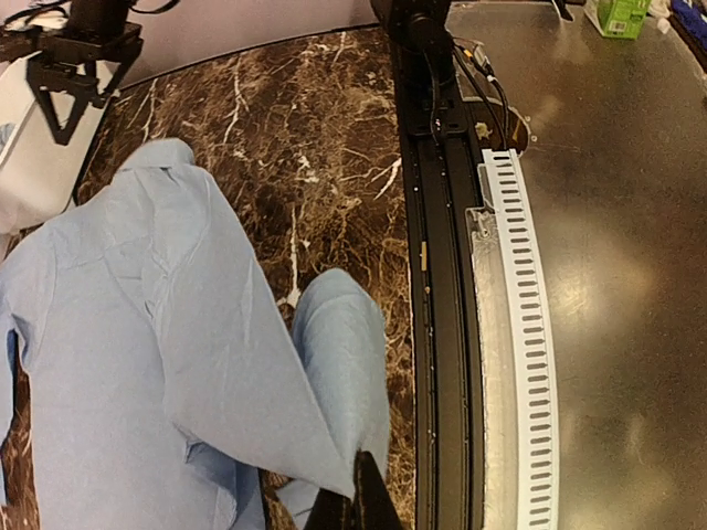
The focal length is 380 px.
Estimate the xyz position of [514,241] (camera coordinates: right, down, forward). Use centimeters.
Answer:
(16.3, -2.4, 33.8)

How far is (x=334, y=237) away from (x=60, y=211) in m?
0.426

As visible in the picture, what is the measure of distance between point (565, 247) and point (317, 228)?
25.0cm

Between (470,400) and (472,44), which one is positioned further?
(472,44)

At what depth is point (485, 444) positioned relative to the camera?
0.930ft

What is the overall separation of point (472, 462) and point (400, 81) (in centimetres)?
42.5

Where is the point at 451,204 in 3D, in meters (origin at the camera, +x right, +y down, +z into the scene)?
(0.108, -0.062, 0.369)

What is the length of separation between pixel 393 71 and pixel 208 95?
0.276m

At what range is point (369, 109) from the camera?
43.2 cm

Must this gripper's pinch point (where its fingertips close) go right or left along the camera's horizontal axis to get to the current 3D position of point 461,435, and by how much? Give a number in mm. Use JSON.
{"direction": "right", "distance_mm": 97}

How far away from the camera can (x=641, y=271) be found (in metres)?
0.299

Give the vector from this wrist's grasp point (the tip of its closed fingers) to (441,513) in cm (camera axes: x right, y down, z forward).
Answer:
(8.1, 15.7, 17.6)

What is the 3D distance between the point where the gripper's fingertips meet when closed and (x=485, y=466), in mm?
247

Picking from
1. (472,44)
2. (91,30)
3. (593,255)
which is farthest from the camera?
(472,44)

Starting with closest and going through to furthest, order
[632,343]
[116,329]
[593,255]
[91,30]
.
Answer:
[91,30]
[632,343]
[593,255]
[116,329]

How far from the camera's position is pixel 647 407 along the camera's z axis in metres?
0.255

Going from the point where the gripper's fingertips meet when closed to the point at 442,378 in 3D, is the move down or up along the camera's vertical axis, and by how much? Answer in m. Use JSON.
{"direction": "down", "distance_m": 0.042}

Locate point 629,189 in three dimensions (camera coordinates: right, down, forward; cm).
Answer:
(31.4, -8.5, 32.9)

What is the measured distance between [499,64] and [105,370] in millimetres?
621

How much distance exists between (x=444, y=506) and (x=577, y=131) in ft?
1.366

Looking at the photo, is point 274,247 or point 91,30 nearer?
point 91,30

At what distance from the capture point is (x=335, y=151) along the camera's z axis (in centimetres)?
41.8

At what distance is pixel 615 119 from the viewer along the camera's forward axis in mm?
360

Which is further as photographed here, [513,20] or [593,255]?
[513,20]

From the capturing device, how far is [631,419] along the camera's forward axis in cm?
25.6

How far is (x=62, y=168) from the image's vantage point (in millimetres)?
446

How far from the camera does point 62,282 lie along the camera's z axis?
0.430 m
